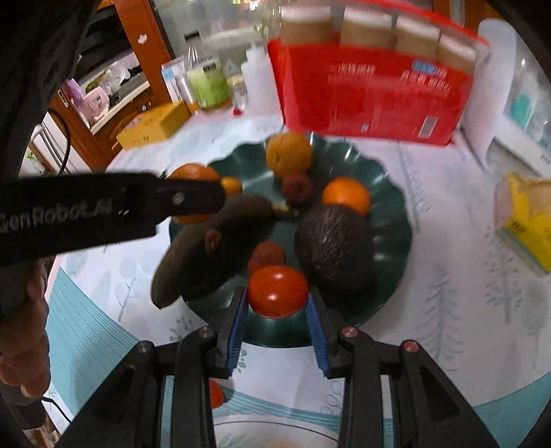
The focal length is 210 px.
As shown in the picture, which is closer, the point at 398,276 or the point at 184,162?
the point at 398,276

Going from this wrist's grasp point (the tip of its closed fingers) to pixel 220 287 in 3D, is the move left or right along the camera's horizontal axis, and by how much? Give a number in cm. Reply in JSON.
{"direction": "left", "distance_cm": 5.0}

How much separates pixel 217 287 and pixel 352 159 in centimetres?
19.8

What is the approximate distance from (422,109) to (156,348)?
0.34m

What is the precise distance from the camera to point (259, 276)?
4.66 inches

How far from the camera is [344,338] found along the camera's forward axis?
0.07m

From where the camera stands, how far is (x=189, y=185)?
0.09m

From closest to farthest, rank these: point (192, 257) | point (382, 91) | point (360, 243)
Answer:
point (360, 243), point (192, 257), point (382, 91)

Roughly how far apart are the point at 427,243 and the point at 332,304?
0.12m

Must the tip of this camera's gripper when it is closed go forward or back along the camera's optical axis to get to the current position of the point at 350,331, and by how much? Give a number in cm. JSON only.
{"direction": "back", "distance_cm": 5.2}

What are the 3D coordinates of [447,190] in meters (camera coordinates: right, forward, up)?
(0.220, 0.201, 0.060)

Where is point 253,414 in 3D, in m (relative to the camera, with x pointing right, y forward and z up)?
(-0.019, 0.128, -0.146)

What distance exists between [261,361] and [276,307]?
0.08 m

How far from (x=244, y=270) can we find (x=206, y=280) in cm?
3.6

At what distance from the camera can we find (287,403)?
0.428 feet

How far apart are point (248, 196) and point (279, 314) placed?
0.12 m

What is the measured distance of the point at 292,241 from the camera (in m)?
0.19

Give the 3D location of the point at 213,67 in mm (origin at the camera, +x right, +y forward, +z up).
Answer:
(-119, 289, 322)

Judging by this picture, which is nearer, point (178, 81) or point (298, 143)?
point (298, 143)

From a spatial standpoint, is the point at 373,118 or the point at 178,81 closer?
the point at 373,118

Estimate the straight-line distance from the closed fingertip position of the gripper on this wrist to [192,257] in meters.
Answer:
0.08

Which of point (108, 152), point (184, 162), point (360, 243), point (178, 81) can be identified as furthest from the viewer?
point (108, 152)

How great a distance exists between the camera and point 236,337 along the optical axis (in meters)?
0.08

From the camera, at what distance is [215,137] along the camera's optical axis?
0.32 m

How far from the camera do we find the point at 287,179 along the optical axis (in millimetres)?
198

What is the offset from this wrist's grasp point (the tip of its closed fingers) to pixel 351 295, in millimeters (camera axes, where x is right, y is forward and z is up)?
(55, 18, -7)

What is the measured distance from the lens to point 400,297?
15.7 centimetres
